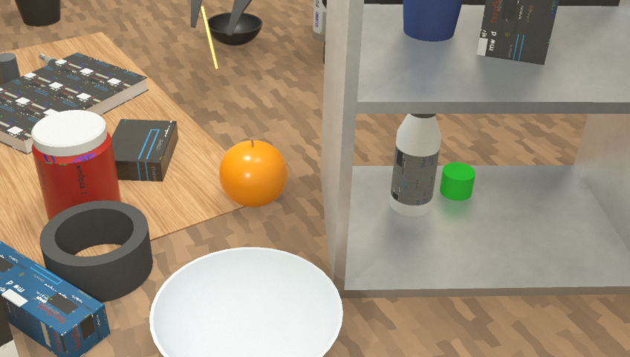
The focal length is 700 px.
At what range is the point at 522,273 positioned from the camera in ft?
2.37

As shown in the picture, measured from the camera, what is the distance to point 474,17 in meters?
0.74

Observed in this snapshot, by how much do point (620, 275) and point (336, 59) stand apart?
37.0 cm

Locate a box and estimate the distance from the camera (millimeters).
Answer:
(143,149), 862 millimeters

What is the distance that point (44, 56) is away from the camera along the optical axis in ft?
3.63

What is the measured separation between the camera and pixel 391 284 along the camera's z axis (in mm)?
703

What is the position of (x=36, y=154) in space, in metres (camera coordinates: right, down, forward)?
(-0.286, -0.025, 0.722)

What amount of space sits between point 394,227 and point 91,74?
1.766 feet

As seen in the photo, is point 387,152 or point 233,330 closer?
point 233,330

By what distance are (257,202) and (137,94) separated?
0.35 m

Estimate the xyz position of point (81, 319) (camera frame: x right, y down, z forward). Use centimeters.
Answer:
(-20.4, 12.3, 61.3)

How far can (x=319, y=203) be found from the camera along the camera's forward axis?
83.1 centimetres

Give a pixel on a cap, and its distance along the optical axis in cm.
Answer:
[457, 181], 80.8 cm

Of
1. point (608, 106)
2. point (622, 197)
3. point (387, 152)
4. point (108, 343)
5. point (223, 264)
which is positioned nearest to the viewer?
point (608, 106)

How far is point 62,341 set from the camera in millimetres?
602

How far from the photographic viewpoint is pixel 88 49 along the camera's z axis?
1.16m

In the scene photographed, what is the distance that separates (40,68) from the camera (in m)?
1.10

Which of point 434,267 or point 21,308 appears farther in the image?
point 434,267

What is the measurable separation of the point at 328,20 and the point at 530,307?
14.14 inches
